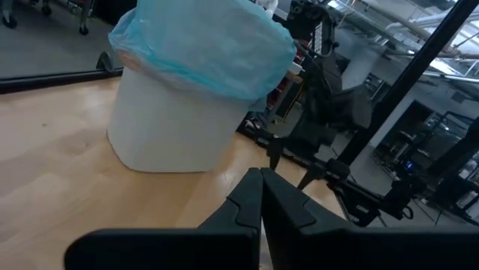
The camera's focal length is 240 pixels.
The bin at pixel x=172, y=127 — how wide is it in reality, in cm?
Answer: 20.5 cm
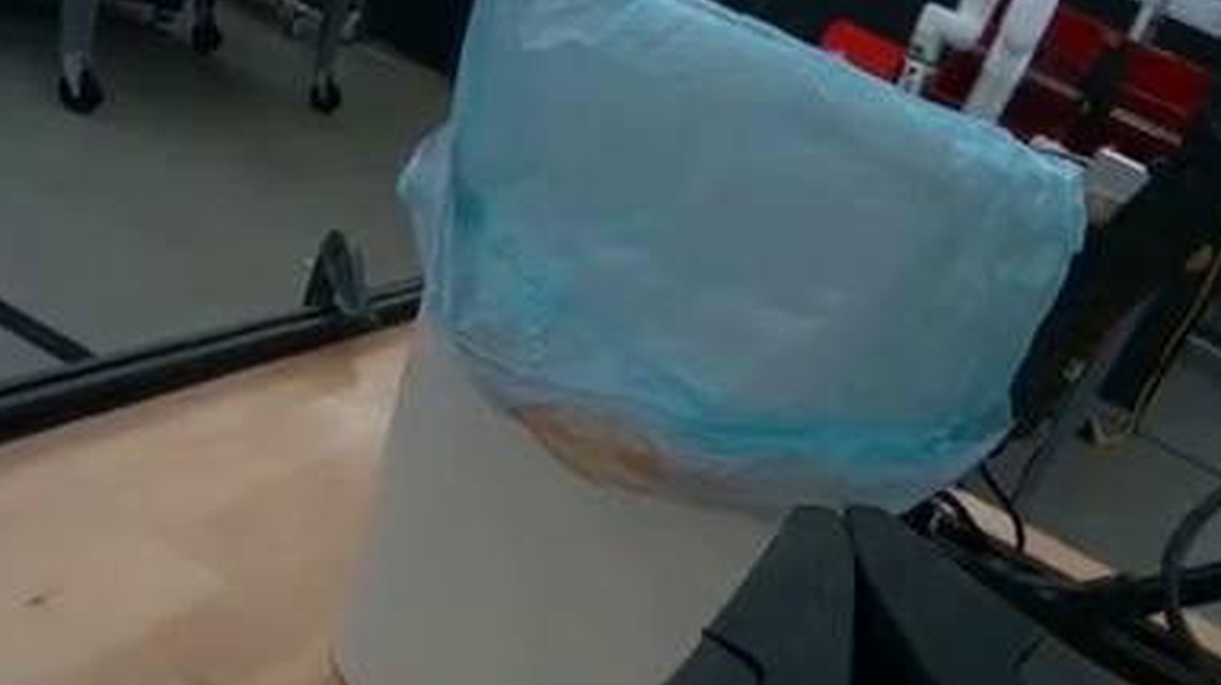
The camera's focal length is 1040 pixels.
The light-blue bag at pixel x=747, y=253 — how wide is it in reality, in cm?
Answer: 11.4 cm
